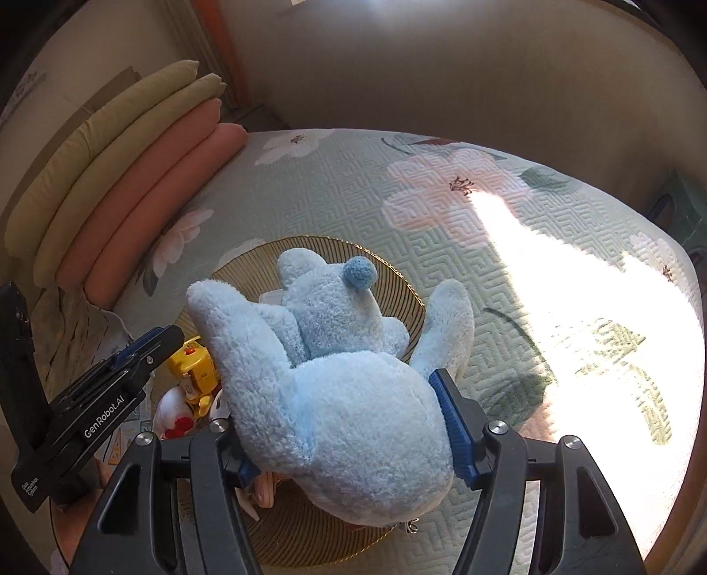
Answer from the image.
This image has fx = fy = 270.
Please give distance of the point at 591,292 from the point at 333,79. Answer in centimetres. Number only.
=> 114.2
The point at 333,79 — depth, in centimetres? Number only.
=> 82.5
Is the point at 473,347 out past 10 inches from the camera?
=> no
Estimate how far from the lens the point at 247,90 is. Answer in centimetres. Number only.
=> 95.3
